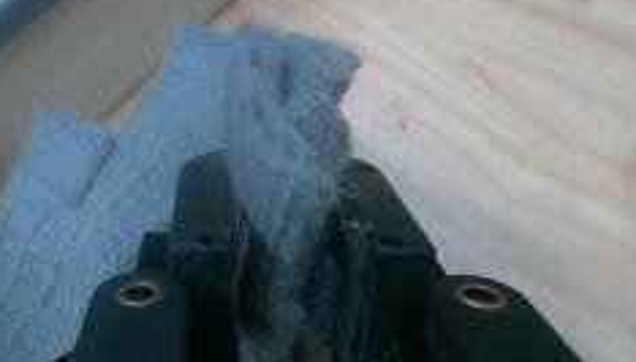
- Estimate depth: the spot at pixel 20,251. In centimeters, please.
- 13.5cm
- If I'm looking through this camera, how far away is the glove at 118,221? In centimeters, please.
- 12.4cm
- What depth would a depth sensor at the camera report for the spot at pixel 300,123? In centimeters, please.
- 10.0cm
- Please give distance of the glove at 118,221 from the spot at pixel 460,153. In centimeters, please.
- 15.9cm
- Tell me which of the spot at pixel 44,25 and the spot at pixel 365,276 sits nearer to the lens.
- the spot at pixel 365,276
